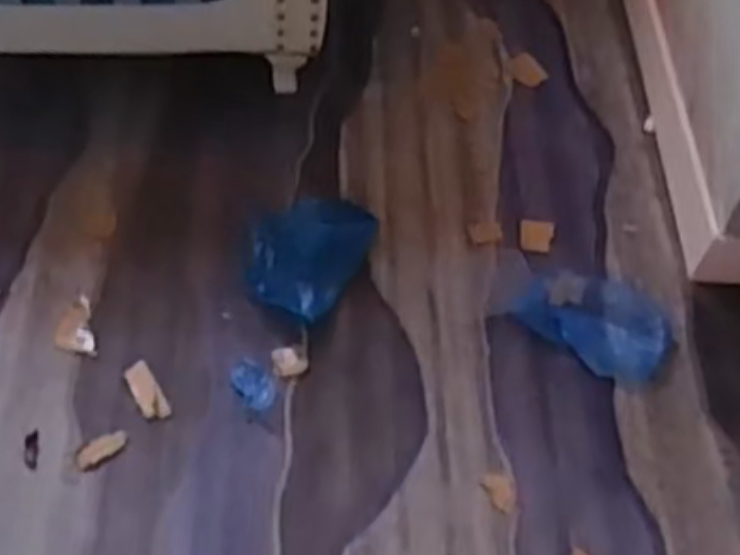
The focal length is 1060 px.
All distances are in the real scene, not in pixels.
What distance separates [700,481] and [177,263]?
2.553 ft

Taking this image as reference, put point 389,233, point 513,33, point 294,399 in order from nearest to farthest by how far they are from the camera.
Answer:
point 294,399
point 389,233
point 513,33

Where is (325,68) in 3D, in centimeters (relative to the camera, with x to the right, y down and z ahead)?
(-7.7, -35.9, 180.5)

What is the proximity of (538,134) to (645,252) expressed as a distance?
273 millimetres

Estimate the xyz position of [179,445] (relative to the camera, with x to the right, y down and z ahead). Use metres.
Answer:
(-0.256, 0.225, 1.406)

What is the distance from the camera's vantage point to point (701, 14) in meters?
1.61

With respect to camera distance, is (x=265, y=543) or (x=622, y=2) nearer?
(x=265, y=543)

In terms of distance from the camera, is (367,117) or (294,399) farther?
(367,117)

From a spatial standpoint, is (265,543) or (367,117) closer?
(265,543)

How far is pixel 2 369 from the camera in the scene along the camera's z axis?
1438mm

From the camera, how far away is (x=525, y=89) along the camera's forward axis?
1.80 m

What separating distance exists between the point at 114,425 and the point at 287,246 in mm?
360

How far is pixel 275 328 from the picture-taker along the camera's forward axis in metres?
1.51

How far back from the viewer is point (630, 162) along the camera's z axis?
5.625ft

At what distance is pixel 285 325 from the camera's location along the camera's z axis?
4.948 ft

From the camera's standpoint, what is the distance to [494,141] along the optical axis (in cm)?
174.2

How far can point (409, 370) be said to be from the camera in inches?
58.49

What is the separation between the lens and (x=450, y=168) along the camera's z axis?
67.00 inches

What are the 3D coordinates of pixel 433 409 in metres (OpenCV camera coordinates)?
(0.086, 0.181, 1.453)

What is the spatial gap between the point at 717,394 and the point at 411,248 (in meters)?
0.48

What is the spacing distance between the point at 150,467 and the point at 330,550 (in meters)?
0.26

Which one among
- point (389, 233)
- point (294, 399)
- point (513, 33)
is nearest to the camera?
point (294, 399)

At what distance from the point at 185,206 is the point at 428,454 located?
533 millimetres
